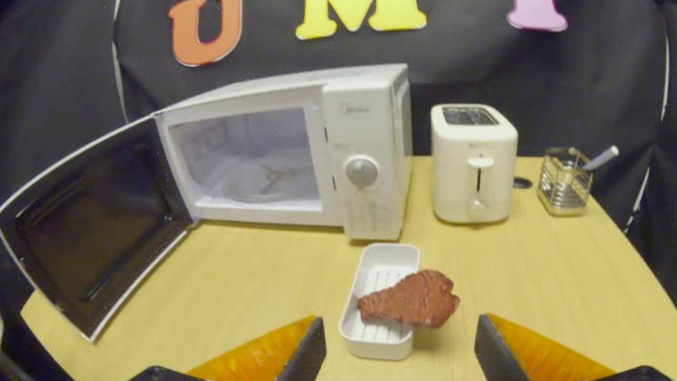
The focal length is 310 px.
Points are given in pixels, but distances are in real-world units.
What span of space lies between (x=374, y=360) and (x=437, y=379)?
68mm

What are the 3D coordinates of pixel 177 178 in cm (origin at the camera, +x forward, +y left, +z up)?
(50.0, 29.7, 2.8)

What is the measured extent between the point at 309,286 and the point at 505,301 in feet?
0.82

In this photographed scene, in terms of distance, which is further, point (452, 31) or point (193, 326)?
point (452, 31)

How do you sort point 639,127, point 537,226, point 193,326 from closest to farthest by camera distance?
point 193,326 → point 537,226 → point 639,127

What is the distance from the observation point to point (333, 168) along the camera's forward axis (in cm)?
38.4

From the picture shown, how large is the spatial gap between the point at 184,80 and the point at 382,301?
1009 mm

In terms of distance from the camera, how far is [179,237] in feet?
1.66

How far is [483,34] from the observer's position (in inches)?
24.48

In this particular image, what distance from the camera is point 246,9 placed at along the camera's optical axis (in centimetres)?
75.3

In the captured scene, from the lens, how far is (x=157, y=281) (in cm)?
42.0

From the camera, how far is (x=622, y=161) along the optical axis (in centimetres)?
61.2

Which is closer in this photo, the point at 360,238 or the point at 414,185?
the point at 360,238

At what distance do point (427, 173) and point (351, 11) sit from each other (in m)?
0.55

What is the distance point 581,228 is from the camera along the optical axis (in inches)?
15.07

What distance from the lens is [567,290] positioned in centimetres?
28.4

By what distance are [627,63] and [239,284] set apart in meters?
1.08

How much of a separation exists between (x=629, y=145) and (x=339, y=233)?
0.88 meters

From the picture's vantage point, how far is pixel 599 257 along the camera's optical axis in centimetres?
31.6

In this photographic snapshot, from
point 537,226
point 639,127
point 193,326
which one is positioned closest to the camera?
point 193,326

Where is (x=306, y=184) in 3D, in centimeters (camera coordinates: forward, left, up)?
(56.3, 5.9, 1.2)

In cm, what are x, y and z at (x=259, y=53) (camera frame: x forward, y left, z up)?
(81.2, 25.5, 46.1)

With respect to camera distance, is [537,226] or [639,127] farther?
[639,127]
